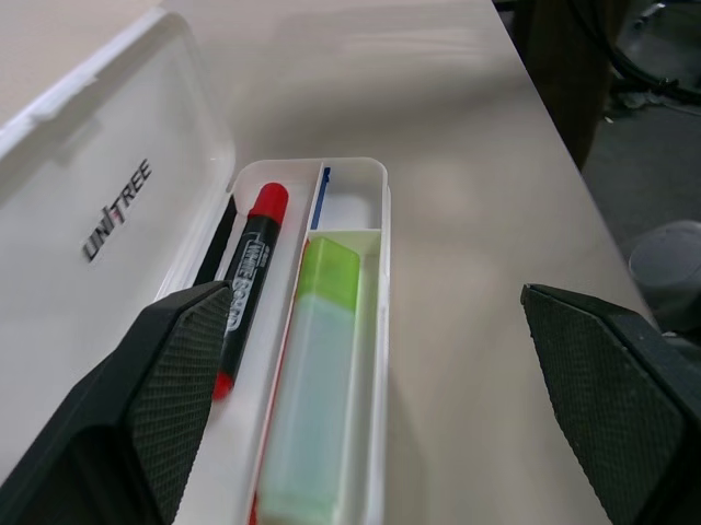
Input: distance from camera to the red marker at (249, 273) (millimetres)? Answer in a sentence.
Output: The image puts the red marker at (249, 273) at a depth of 201 mm.
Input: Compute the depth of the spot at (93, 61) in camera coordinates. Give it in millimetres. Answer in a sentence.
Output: From the lens, the spot at (93, 61) is about 143 mm away.
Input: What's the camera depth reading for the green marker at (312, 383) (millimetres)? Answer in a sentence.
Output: The green marker at (312, 383) appears at a camera distance of 165 mm.
